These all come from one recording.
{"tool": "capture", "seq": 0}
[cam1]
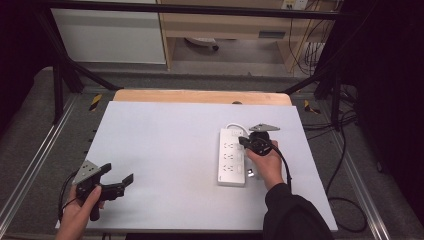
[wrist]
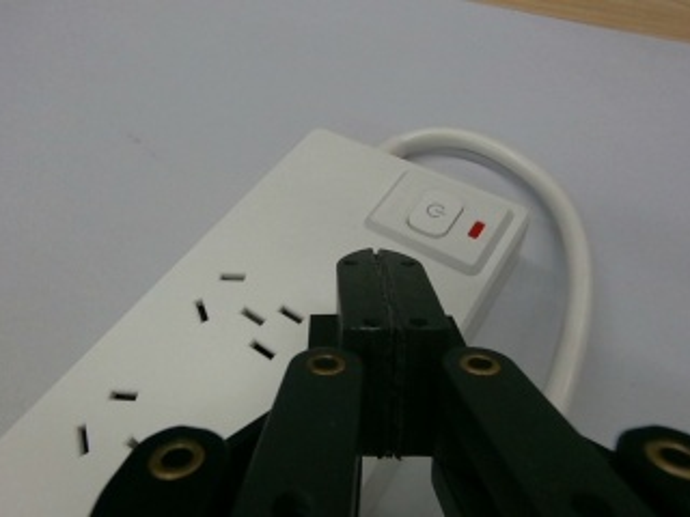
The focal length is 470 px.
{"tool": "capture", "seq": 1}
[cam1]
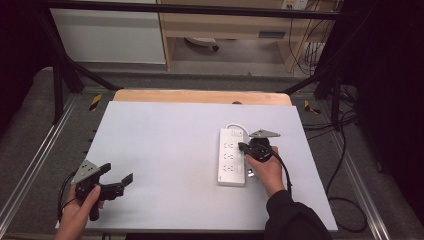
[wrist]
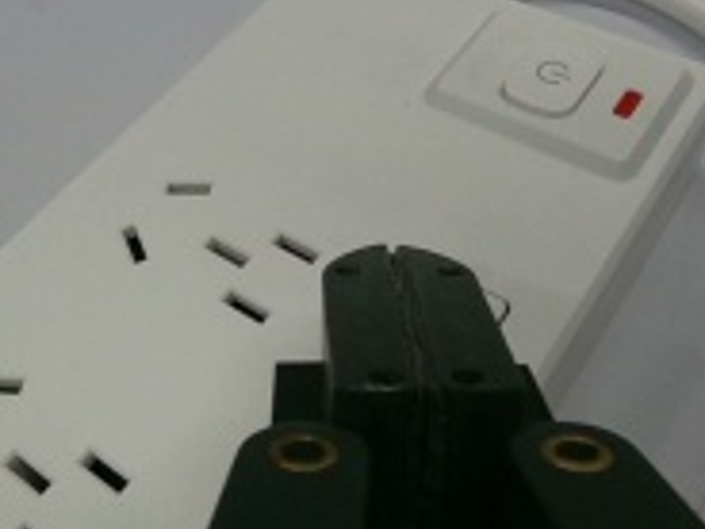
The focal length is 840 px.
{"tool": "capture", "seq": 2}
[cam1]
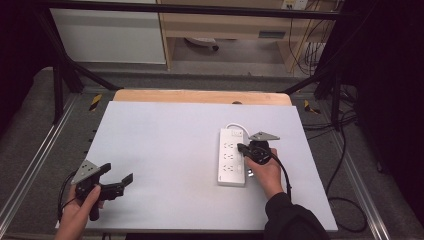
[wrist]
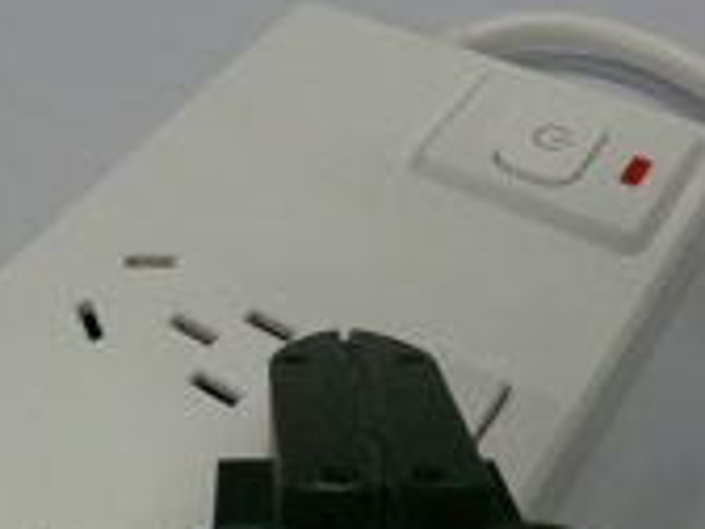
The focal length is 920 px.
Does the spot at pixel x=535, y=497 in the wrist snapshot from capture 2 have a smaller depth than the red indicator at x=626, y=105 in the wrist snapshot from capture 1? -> yes
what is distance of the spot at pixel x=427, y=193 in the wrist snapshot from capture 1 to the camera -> 13.4 cm
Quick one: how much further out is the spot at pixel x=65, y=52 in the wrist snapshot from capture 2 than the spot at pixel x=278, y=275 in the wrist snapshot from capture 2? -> 8.2 cm
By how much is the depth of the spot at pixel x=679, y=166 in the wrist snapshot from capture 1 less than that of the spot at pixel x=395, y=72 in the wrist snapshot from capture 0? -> 9.6 cm
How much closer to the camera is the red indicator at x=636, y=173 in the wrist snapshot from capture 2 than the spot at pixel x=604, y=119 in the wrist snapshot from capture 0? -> 5.9 cm
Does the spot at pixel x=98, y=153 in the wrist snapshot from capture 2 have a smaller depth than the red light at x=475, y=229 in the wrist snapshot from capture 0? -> no
